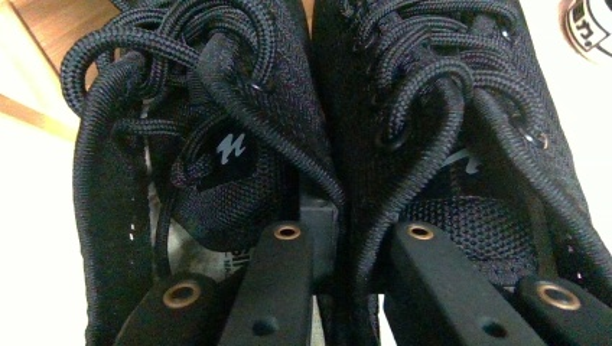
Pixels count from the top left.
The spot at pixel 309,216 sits 0.084 meters from the camera.
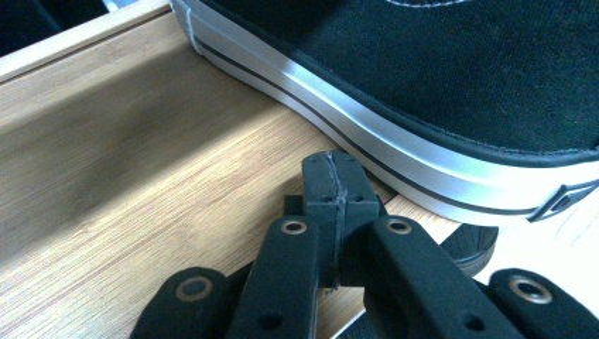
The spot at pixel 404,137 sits 0.109 meters from the camera.
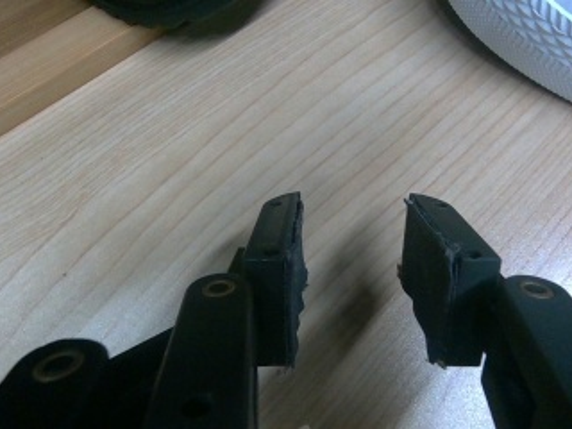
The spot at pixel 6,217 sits 0.141 meters from the camera.
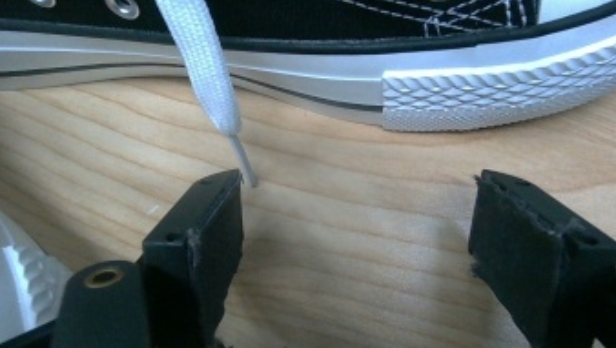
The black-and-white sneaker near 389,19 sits 0.094 meters from the camera.
